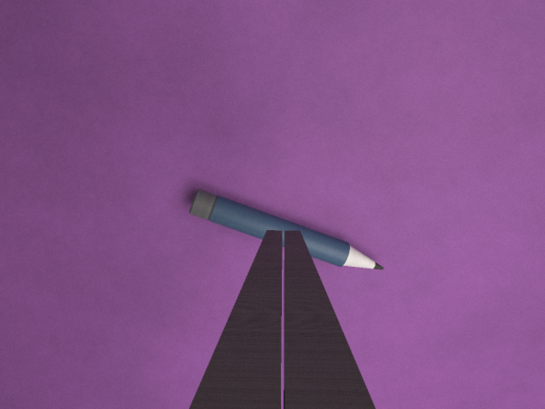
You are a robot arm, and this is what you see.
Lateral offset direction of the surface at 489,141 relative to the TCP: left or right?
right

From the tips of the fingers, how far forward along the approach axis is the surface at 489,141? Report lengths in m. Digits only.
0.051

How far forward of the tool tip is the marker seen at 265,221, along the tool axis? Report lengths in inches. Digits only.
1.5

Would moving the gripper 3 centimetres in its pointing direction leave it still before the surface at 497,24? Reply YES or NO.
YES

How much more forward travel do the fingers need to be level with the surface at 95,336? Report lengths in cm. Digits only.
4.8

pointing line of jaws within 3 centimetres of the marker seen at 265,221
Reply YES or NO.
YES

